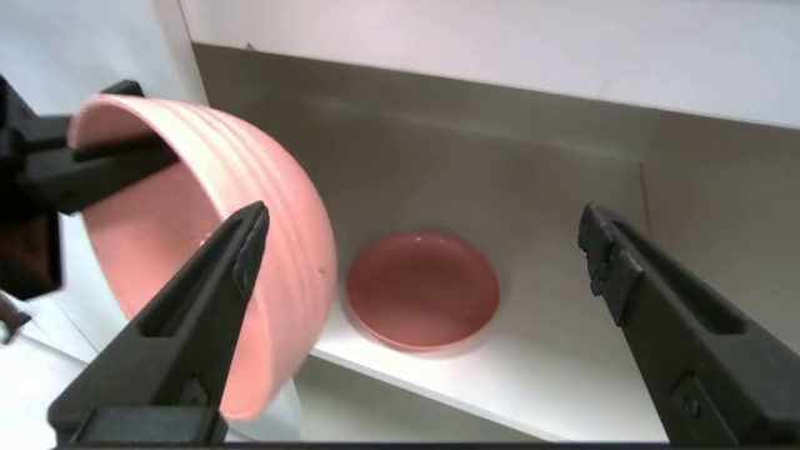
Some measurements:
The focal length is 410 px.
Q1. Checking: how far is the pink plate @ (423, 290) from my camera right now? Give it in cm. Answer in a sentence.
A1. Looking through the camera, the pink plate @ (423, 290) is about 43.1 cm away.

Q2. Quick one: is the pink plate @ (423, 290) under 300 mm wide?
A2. yep

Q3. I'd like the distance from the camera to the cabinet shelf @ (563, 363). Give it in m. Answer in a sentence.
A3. In this image, the depth of the cabinet shelf @ (563, 363) is roughly 0.366 m.

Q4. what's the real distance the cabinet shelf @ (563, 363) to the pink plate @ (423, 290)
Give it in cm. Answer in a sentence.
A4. The direct distance between the cabinet shelf @ (563, 363) and the pink plate @ (423, 290) works out to 14.9 cm.

